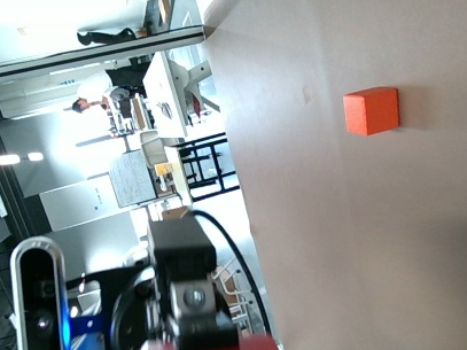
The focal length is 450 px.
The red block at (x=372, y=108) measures 2.5 inches across.
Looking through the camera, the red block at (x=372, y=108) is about 20.9 inches away.
